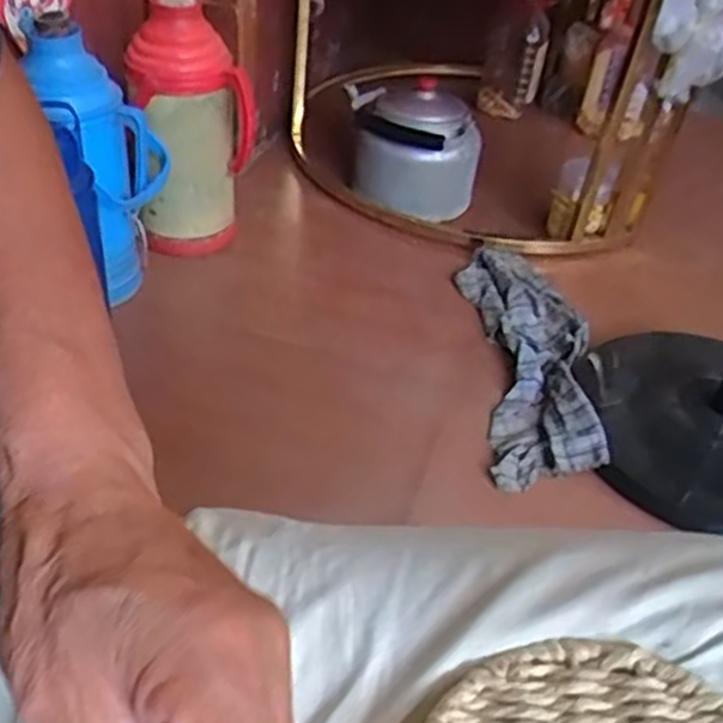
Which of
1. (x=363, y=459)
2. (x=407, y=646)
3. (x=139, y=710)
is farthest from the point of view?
(x=363, y=459)

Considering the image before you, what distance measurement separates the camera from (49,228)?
32.9 cm

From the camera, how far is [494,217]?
162.3 centimetres

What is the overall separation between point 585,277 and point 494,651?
1105mm

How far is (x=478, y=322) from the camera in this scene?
1240 millimetres

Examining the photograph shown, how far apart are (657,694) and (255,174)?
135.2 centimetres

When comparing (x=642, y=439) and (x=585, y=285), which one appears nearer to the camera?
(x=642, y=439)

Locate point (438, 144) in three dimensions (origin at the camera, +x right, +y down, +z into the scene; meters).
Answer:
(0.122, -0.347, 1.324)

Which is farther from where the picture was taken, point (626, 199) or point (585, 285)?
point (626, 199)

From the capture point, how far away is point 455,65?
6.185 feet

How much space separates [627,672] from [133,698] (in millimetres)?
158

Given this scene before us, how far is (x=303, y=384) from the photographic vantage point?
117.4 centimetres

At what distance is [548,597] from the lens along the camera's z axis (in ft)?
0.947

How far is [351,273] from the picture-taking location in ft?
4.485

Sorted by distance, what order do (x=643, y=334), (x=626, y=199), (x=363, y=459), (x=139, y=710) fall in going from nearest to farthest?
(x=139, y=710) → (x=363, y=459) → (x=643, y=334) → (x=626, y=199)

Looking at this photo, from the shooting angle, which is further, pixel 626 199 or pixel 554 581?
pixel 626 199

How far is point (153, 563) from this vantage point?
0.744 feet

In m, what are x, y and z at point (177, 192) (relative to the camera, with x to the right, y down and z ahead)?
(-0.276, -0.254, 1.222)

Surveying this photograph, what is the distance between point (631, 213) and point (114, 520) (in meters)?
1.370

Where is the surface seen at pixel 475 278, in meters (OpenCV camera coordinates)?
(0.178, -0.130, 1.296)

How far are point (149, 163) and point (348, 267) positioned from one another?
0.399m

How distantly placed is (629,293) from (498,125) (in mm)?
650

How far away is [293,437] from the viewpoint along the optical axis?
1101 mm
